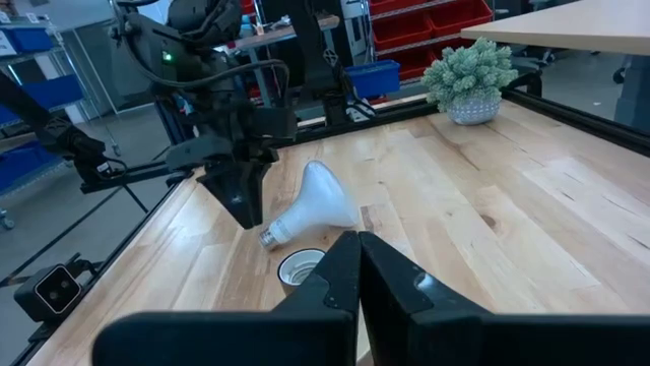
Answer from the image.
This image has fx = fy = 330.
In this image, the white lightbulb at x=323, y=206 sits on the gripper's left.
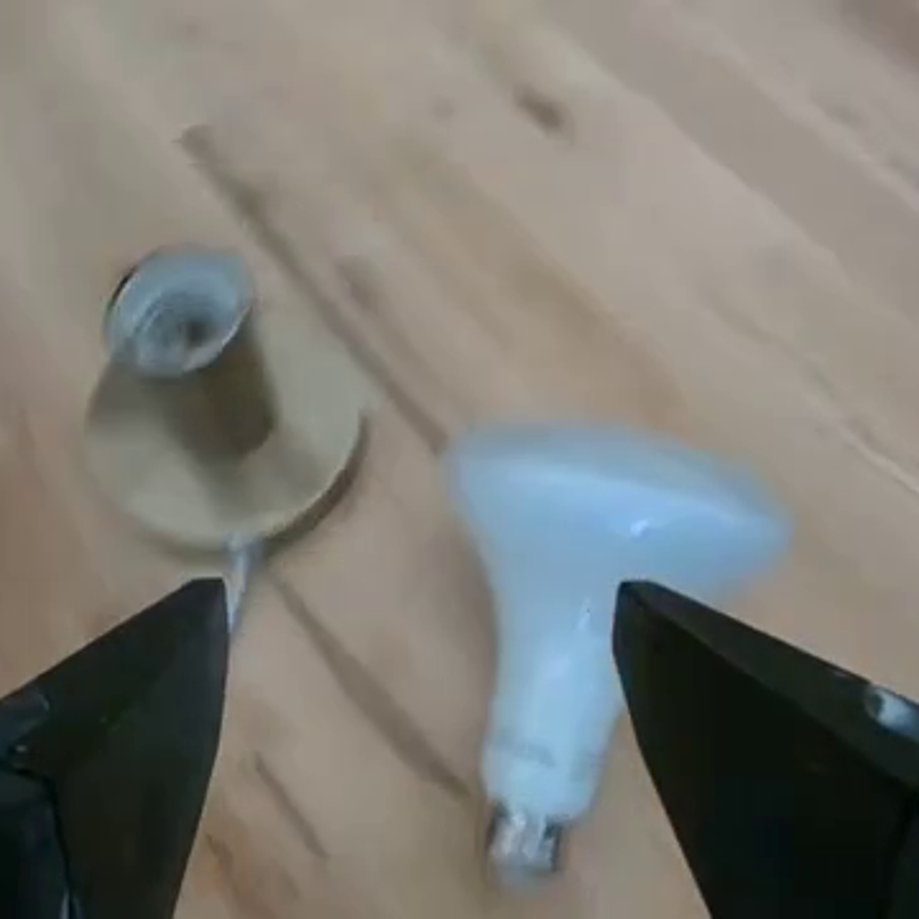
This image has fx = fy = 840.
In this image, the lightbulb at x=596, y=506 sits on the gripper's right.
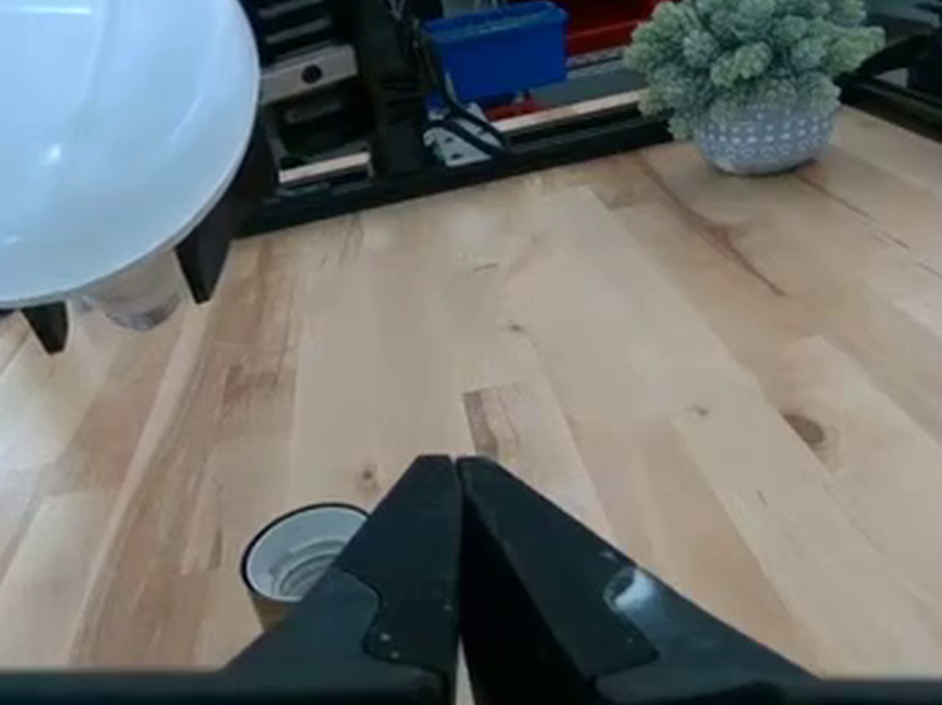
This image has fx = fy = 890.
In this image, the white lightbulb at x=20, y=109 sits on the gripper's left.
